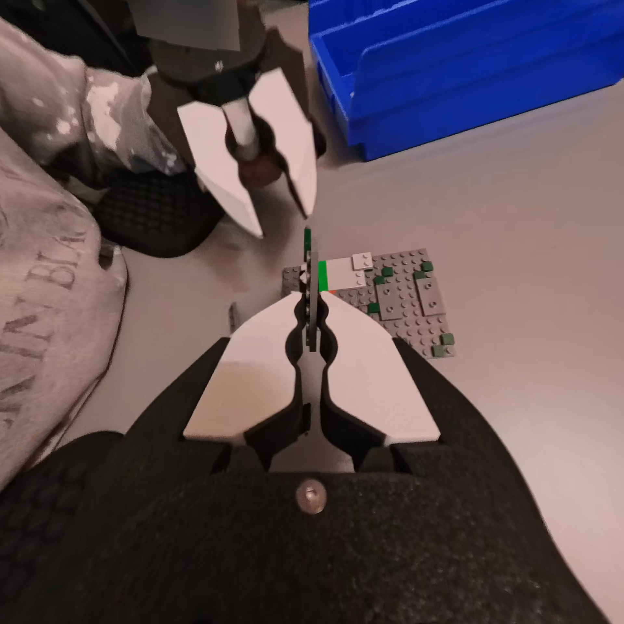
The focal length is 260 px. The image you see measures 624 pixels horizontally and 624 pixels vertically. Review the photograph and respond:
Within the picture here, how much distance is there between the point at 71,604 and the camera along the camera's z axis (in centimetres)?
3.8

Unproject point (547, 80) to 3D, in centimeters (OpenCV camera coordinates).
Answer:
(22.4, -22.0, 24.9)

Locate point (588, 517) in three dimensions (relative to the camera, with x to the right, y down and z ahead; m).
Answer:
(0.151, 0.112, 0.143)

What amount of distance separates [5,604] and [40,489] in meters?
0.06

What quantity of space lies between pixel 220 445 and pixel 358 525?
1.36 inches

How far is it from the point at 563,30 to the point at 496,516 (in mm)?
356

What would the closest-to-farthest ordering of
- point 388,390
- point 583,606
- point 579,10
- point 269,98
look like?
point 583,606 → point 388,390 → point 269,98 → point 579,10

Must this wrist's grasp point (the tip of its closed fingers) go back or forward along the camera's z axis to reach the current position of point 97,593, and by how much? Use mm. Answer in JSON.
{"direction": "back", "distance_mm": 105}

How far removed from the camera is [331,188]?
0.938 feet

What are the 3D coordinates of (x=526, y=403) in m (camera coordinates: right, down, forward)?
(0.139, 0.059, 0.170)

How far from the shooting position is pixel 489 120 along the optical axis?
27.6 cm

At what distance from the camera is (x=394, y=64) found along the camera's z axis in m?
0.21

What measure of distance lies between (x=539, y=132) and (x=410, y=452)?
0.36 metres

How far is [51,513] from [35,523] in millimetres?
12

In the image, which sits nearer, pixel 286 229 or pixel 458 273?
pixel 458 273

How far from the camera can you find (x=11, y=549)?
0.569 feet

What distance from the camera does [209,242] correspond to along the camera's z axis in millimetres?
287

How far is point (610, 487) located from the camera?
5.74 inches

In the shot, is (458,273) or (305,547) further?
(458,273)

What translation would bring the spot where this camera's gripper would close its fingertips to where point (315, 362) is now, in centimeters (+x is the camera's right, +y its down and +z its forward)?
(0.3, 4.9, 6.4)

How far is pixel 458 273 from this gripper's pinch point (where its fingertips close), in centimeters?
14.3

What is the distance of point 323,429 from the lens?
7.8 centimetres

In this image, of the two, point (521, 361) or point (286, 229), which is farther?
point (286, 229)

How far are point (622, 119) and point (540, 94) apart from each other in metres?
0.08

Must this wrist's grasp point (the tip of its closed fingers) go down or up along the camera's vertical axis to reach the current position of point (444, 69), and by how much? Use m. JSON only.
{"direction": "up", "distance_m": 0.195}

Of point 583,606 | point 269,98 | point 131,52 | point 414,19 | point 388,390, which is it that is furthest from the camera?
point 131,52

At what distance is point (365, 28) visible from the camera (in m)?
0.33
